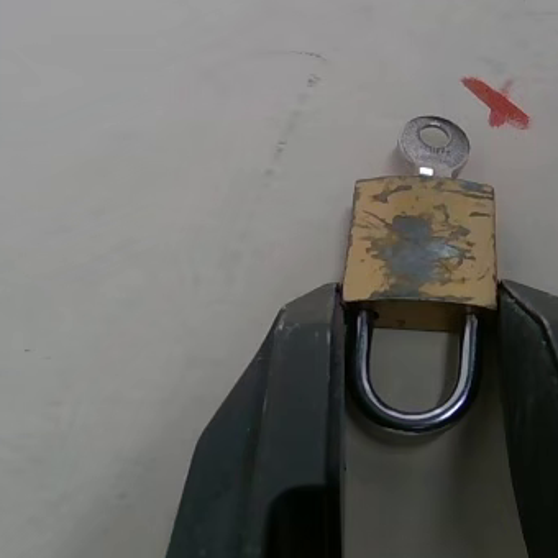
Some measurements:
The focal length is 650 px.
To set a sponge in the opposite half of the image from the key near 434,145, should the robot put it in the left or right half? Left
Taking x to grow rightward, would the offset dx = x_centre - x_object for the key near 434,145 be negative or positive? Negative
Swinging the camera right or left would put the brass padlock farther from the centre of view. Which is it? Left
